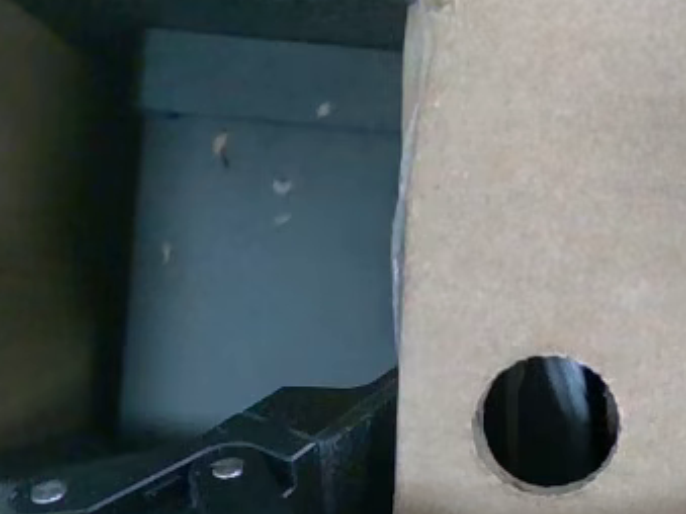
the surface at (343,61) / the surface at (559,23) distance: 350 mm
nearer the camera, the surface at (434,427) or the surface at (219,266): the surface at (434,427)
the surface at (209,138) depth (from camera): 485 mm
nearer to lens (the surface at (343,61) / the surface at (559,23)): the surface at (559,23)
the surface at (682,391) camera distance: 111 mm
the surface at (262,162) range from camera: 481 mm
